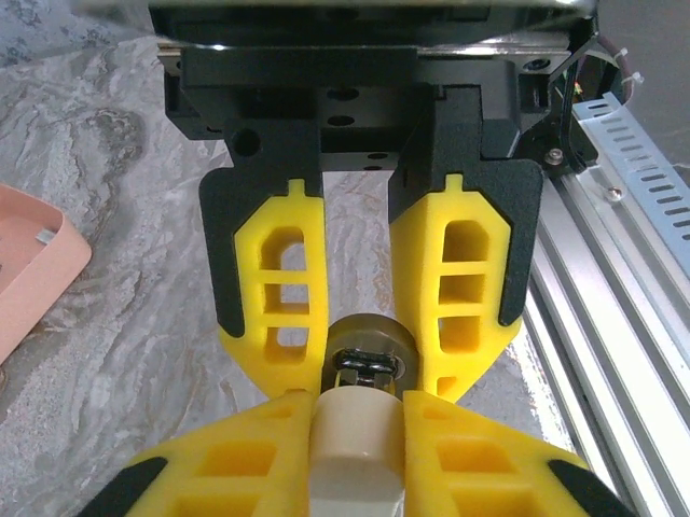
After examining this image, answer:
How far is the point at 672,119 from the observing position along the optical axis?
0.343 m

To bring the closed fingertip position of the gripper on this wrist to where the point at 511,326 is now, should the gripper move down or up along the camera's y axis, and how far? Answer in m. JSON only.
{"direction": "up", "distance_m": 0.018}

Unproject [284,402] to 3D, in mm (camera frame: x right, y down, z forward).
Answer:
(-13, 28, 84)

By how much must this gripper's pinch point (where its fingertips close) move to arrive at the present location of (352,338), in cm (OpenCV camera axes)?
(-0.1, -1.5, 1.4)

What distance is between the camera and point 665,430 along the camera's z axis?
0.230 meters

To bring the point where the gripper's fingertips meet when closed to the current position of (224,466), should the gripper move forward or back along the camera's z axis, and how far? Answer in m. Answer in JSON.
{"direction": "back", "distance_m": 0.022}

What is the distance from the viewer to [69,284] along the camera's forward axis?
332 millimetres

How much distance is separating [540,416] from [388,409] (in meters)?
0.195

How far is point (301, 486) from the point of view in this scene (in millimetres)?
66

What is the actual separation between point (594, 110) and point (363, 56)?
35.4cm

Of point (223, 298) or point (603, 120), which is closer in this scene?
point (223, 298)

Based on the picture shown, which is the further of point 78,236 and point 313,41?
point 78,236

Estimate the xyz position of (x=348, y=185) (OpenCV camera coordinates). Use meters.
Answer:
(-0.001, -0.061, 0.351)

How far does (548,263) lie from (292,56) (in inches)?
10.22

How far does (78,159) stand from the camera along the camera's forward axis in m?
0.415

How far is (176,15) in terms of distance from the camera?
3.24 inches

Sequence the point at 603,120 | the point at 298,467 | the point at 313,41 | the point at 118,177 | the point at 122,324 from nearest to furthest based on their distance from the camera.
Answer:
1. the point at 298,467
2. the point at 313,41
3. the point at 122,324
4. the point at 603,120
5. the point at 118,177

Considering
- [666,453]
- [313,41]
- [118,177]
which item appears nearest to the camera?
[313,41]

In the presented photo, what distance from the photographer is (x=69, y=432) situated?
0.895 ft

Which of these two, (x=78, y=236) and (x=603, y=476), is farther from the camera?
(x=78, y=236)

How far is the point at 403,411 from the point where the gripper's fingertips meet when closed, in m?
0.015

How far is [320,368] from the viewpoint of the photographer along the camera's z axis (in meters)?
0.102

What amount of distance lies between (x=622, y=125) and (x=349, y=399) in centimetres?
37.1

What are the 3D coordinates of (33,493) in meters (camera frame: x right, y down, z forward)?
(-0.193, 0.143, 0.256)

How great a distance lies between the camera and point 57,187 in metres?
0.398

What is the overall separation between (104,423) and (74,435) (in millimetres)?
19

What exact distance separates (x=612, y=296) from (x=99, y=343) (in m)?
0.357
